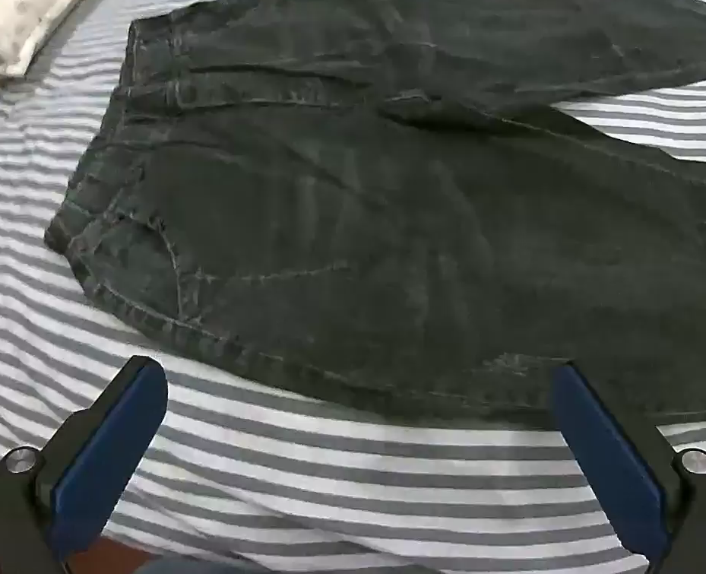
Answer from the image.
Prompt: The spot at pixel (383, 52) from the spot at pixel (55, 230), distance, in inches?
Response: Straight line: 10.8 in.

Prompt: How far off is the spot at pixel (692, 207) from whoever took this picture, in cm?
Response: Maybe 25.4 cm.

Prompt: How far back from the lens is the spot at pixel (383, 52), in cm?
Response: The camera is 32.3 cm from the spot at pixel (383, 52).

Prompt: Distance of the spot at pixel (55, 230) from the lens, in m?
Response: 0.277 m, roughly.

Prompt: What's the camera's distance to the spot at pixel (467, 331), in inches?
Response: 9.2 in, roughly.

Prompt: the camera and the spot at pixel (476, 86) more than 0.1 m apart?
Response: Yes.

